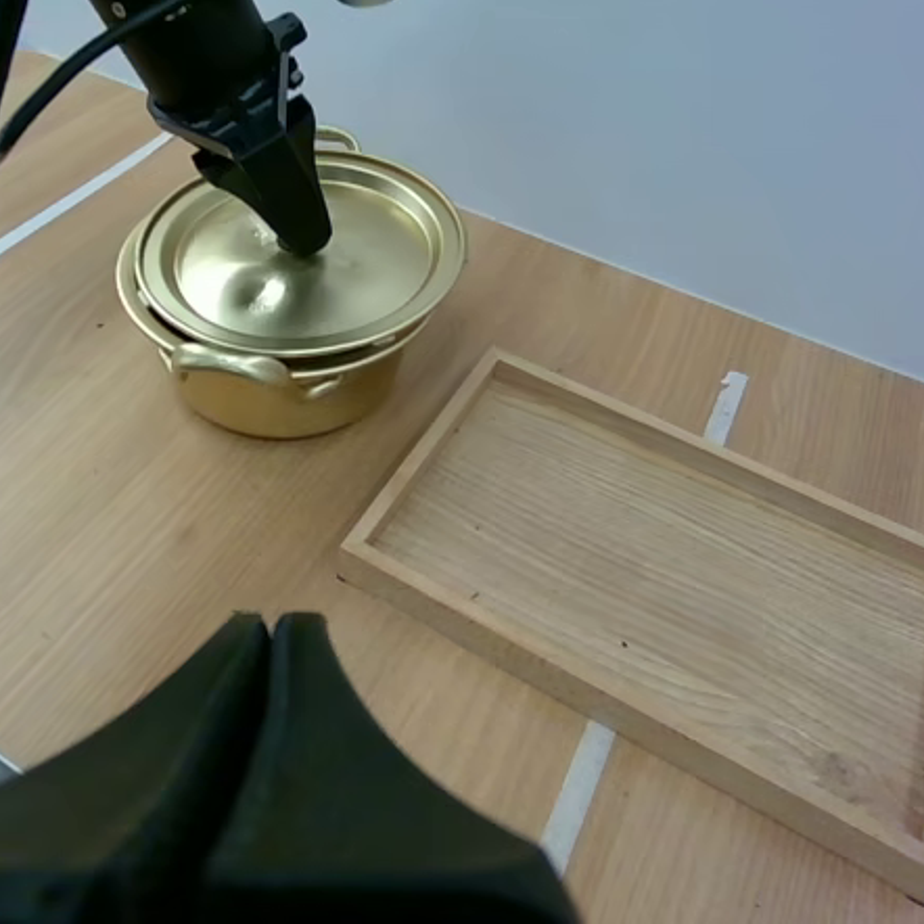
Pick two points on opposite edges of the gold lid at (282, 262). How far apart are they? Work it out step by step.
Physical size ≈ 16.3 cm
Edge pixels: (145, 297), (458, 219)
Size in pixels = √((458 - 145)² + (297 - 219)²) = 323 px
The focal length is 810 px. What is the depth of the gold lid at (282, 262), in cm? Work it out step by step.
Distance from the camera = focal length × physical size / size in pixels = 810 × 16.3 / 323 = 40.9 cm
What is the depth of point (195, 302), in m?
0.385
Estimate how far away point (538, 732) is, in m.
0.333
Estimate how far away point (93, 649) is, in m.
0.345
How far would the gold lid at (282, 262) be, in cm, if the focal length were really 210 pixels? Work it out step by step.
Distance from the camera = focal length × physical size / size in pixels = 210 × 16.3 / 323 = 10.6 cm
